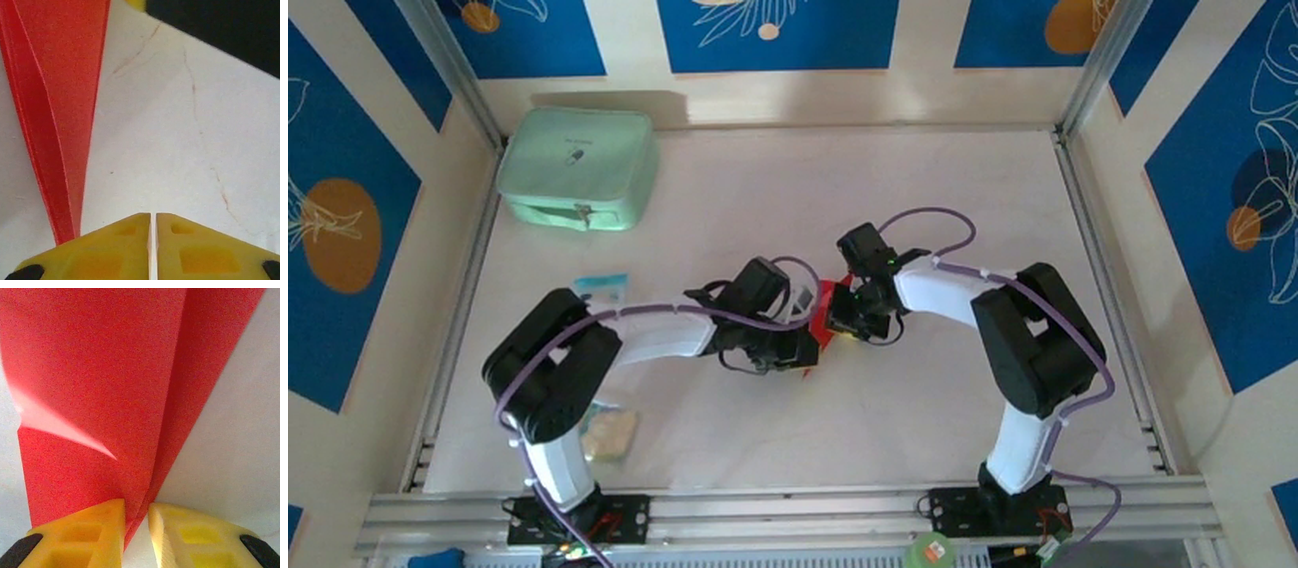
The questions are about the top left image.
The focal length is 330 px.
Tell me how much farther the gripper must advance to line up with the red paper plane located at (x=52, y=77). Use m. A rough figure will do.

0.02

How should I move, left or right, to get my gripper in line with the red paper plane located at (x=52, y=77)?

left

